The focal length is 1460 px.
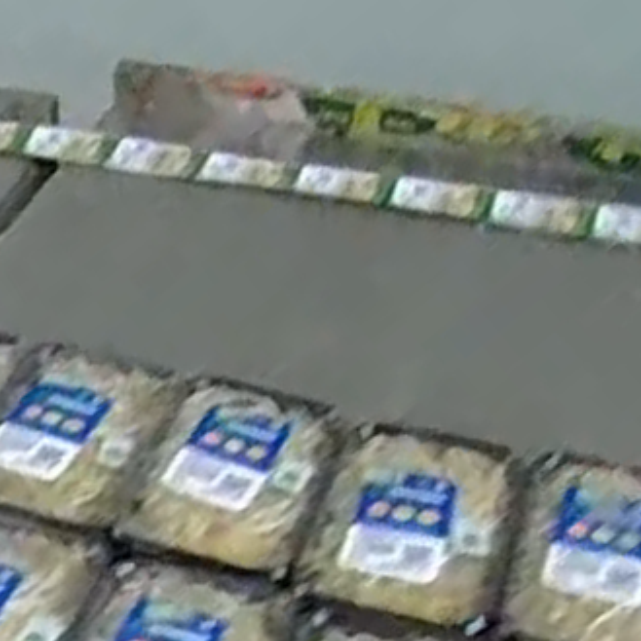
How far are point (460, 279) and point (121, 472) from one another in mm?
600

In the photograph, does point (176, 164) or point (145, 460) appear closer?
point (145, 460)

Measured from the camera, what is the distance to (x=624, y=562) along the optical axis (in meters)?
0.932

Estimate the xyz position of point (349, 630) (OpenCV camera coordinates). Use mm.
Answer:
(18, 185, 872)

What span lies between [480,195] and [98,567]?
651mm

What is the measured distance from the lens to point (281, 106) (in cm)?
156.4

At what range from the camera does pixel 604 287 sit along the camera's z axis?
1.453 m

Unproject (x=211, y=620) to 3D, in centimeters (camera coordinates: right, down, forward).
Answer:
(-6.5, 18.0, 86.9)

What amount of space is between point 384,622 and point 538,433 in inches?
28.80

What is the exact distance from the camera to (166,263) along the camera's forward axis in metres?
1.589

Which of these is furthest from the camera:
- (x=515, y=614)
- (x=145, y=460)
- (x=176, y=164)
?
(x=176, y=164)

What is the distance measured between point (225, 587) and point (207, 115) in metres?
0.797

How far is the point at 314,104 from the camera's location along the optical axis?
1557 millimetres

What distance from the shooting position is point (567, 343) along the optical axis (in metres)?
1.501

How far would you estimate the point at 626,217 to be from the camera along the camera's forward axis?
4.604ft

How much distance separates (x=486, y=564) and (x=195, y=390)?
26.5 cm

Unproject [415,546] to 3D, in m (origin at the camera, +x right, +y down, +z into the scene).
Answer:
(0.061, 0.143, 0.933)

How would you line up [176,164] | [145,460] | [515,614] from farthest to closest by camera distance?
[176,164] → [145,460] → [515,614]

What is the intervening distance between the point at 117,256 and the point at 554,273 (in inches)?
18.22

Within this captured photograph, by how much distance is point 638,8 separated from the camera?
4.576 feet

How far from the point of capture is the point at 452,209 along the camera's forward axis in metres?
1.435

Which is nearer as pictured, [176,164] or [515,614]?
[515,614]
